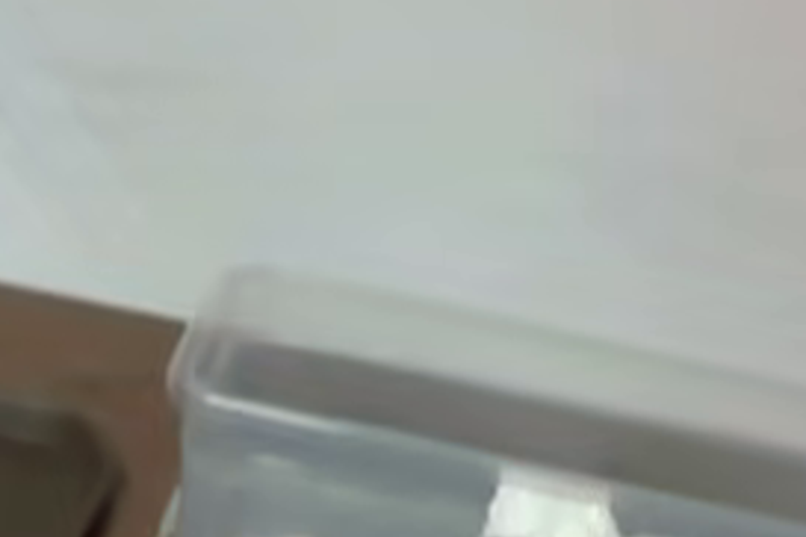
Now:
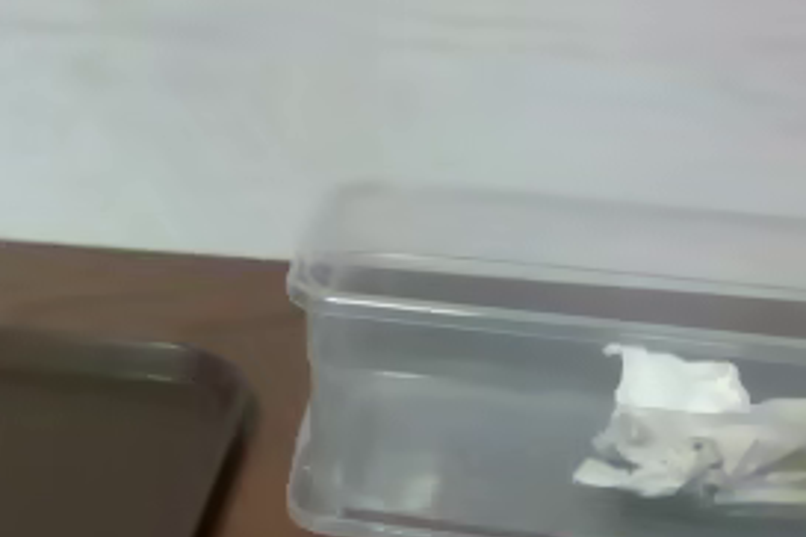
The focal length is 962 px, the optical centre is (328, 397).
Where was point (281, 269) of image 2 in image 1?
[162, 338]
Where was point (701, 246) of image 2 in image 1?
[585, 371]
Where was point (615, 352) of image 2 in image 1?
[493, 471]
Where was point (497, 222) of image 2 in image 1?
[391, 323]
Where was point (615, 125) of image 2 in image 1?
[516, 233]
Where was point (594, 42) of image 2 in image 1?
[505, 151]
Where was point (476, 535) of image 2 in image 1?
out of view
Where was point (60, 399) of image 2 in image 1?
out of view
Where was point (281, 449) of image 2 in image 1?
[143, 531]
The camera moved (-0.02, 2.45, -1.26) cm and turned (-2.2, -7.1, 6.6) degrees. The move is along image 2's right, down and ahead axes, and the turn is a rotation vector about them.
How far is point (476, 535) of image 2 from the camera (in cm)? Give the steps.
Match in image 1: out of view, so can't triangulate
Depth by eye ≈ 39.2 cm
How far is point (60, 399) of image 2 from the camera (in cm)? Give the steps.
Match in image 1: out of view, so can't triangulate
Depth by eye ≈ 46.9 cm
